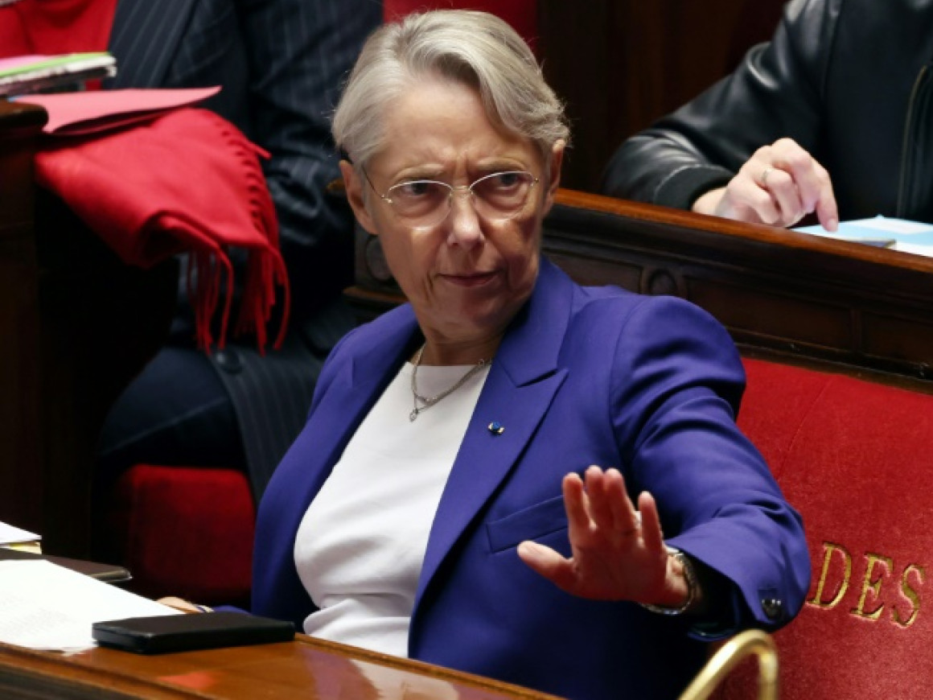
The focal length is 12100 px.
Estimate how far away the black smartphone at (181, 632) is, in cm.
868.1
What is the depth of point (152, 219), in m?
9.702
